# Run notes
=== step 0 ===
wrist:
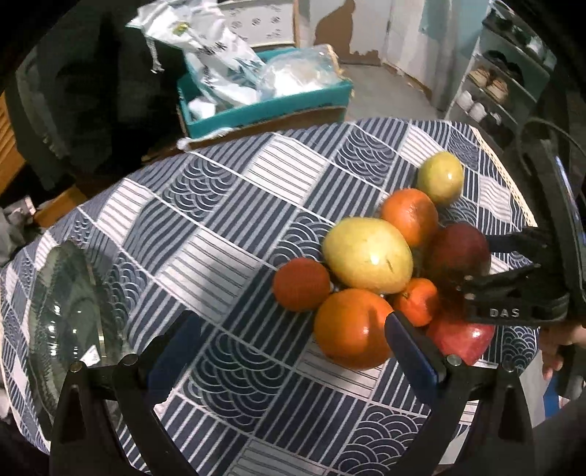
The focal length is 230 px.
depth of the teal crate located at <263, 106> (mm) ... 345
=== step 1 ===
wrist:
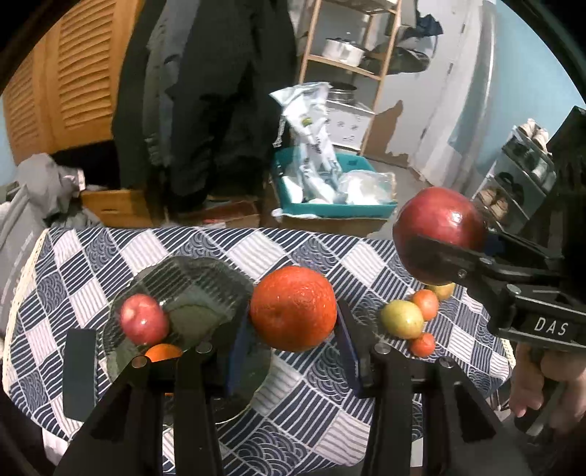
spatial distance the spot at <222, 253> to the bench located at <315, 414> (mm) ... 284
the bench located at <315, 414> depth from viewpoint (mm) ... 225
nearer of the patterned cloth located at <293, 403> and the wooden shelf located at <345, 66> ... patterned cloth
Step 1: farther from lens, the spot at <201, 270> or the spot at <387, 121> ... spot at <387, 121>
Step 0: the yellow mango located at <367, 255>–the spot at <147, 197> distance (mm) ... 239
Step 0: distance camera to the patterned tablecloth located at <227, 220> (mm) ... 223
